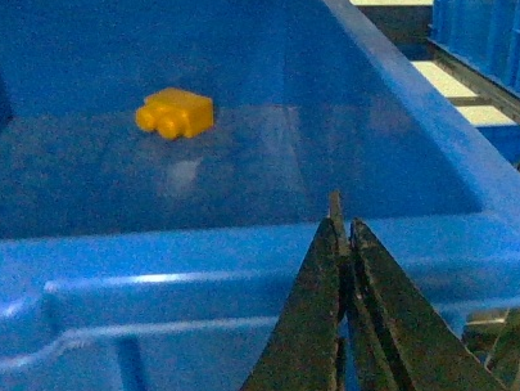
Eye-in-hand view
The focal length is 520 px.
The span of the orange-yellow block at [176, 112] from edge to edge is 8 cm.
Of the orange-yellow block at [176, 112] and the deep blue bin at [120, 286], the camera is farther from the orange-yellow block.
